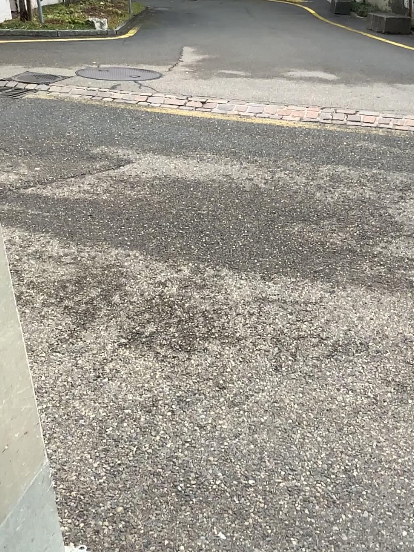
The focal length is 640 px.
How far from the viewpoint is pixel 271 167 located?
470cm

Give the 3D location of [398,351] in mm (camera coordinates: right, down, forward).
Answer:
(813, 322, 2710)

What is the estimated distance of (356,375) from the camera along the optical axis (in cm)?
256

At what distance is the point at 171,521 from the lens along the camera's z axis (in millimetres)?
1910

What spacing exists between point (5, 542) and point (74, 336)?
5.45 feet

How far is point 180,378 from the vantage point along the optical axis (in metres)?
2.52

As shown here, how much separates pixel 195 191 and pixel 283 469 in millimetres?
2476

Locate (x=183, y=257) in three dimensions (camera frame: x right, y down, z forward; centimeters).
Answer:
(-12, -9, 342)

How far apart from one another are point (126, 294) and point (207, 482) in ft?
4.03

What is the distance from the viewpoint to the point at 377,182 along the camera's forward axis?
14.7ft

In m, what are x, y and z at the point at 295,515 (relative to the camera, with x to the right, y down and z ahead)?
(0.27, 0.73, 1.94)

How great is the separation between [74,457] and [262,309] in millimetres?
1197

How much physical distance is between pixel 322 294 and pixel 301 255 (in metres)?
0.42

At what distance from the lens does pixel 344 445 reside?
221 cm

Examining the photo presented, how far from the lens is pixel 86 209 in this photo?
3.94m

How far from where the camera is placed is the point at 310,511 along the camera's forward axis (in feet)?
6.40

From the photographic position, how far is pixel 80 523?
1.86 m
